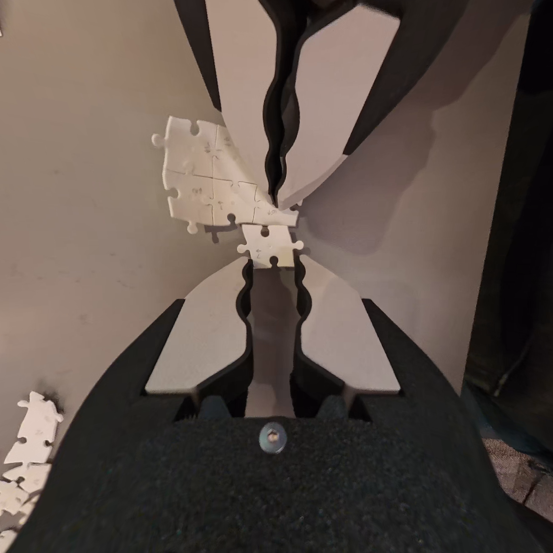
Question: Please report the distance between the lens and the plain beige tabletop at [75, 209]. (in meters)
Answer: 0.156

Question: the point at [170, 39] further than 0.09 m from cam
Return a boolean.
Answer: True

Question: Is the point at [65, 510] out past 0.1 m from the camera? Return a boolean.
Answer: False

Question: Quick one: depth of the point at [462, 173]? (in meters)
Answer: 0.147

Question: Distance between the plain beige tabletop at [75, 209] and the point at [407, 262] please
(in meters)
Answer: 0.227

